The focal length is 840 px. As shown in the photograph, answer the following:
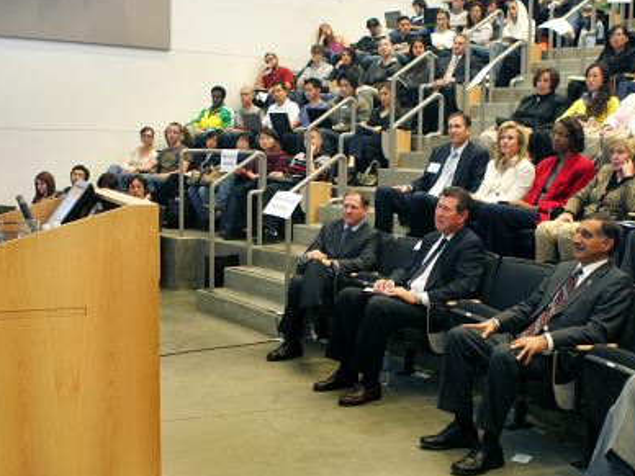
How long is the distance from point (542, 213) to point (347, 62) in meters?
5.11

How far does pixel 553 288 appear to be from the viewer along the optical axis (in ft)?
13.0

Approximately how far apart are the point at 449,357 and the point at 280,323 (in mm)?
1865

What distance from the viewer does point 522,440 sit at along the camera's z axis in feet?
13.0

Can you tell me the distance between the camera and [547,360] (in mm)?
3588

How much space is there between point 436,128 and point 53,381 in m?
6.23

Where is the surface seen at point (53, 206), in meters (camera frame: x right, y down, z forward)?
(-1.19, -0.14, 3.80)

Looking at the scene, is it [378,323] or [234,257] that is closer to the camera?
[378,323]

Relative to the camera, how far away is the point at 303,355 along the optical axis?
5450 millimetres

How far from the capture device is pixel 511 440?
396 centimetres

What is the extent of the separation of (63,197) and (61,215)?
0.54 metres

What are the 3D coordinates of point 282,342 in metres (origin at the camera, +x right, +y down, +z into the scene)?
(-0.24, 0.71, 5.74)

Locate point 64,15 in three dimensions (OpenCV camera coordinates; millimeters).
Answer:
(-2862, -2518, 9585)

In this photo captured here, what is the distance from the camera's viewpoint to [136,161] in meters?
9.82

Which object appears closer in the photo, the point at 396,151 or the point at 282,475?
the point at 282,475

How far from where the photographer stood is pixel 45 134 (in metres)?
9.57

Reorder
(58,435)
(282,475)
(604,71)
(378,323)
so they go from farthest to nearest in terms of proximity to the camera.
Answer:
(604,71), (378,323), (282,475), (58,435)

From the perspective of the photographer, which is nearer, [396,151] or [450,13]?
[396,151]

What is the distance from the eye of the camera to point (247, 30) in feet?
35.9

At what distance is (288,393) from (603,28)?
6.13 m

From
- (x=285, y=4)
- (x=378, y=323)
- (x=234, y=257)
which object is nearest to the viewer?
(x=378, y=323)

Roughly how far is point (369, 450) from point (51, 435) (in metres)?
1.51

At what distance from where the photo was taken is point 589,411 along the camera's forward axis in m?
3.40
